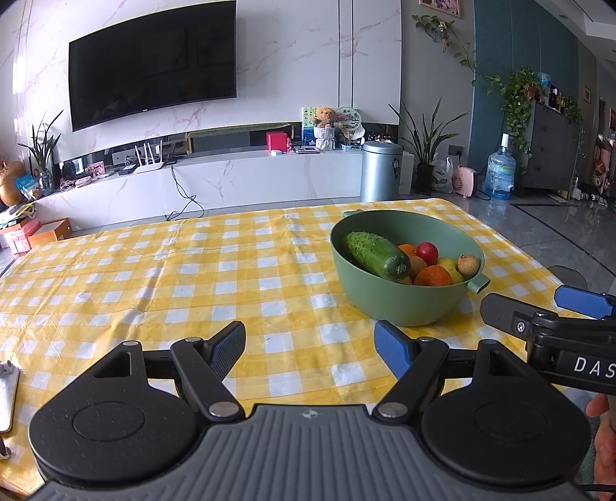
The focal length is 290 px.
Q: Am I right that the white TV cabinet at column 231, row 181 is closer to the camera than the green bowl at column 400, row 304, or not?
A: no
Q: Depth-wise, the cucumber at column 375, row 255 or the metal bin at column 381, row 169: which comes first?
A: the cucumber
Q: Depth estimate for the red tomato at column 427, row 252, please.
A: approximately 325mm
